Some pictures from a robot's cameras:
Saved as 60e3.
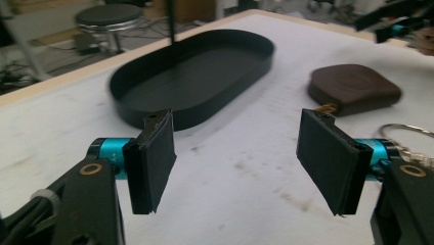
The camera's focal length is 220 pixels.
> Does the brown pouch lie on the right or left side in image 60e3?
Right
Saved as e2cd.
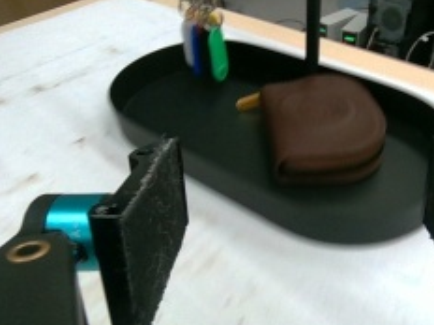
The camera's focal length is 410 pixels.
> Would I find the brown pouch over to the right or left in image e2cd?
Right
